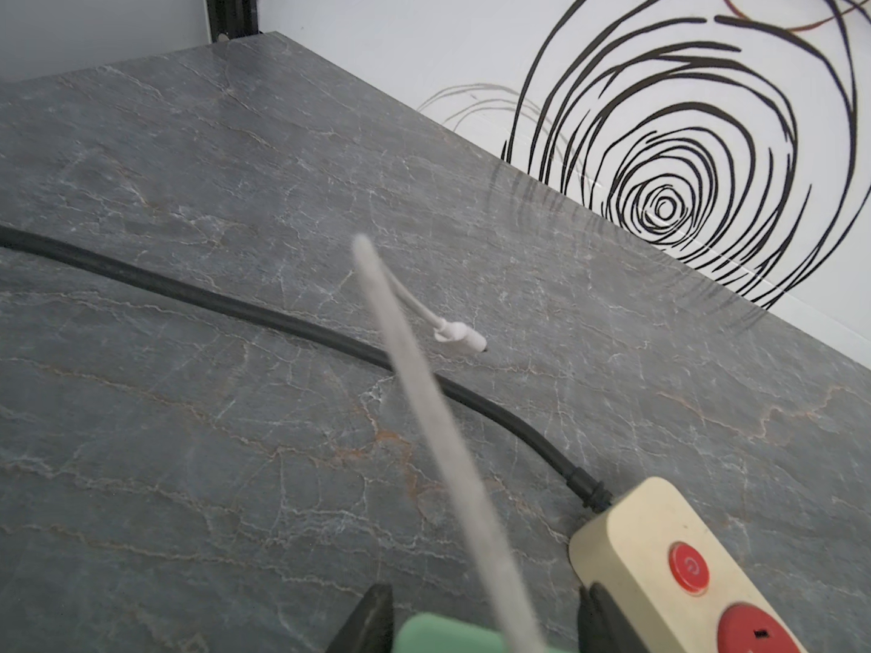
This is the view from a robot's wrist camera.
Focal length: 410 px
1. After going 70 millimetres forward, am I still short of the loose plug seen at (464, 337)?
yes
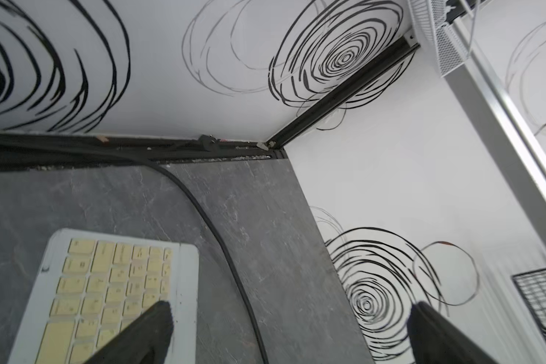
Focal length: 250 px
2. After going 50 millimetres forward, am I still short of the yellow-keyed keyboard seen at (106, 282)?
yes
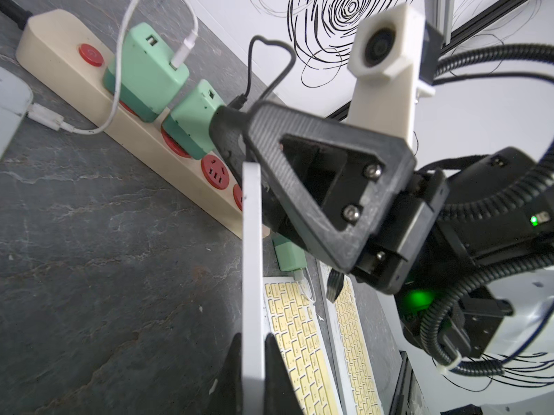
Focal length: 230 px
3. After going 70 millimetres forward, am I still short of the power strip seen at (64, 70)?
yes
